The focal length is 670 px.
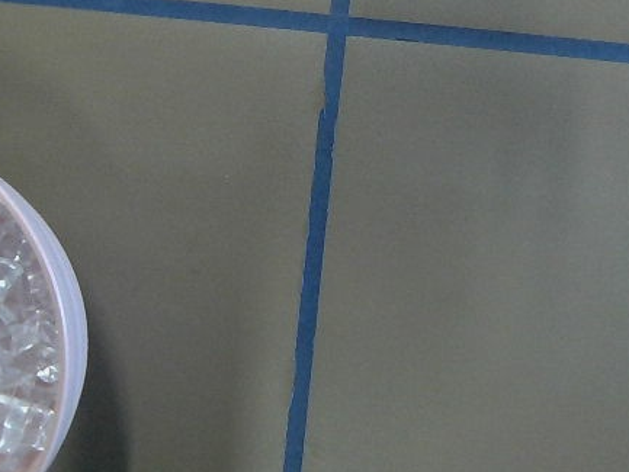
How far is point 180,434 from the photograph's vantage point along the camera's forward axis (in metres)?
0.37

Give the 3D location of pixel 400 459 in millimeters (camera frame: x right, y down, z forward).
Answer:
(47, 122, 360)

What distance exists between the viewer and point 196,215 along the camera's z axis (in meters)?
0.37

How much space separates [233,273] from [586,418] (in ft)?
0.68

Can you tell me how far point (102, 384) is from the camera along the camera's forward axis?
0.37m

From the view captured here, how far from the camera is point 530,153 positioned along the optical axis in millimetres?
357

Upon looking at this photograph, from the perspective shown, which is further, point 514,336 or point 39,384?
point 514,336

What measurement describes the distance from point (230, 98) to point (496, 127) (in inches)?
5.66

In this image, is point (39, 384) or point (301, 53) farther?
point (301, 53)

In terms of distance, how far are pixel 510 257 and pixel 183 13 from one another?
0.22 m

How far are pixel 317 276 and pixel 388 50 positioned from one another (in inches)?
5.03

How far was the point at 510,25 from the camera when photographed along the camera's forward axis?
1.175 ft

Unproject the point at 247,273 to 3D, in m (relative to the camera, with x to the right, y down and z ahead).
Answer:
(-0.036, 0.021, 0.365)

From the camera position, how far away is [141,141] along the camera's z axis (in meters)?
0.37

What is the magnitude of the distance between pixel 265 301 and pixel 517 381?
5.66 inches

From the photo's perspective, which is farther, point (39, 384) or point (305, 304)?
point (305, 304)

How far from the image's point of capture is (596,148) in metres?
0.35

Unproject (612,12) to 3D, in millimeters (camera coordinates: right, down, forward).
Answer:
(160, -120, 355)

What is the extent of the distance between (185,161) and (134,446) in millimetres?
157

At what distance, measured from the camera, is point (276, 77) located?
365 millimetres

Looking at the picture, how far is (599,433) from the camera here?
0.35m
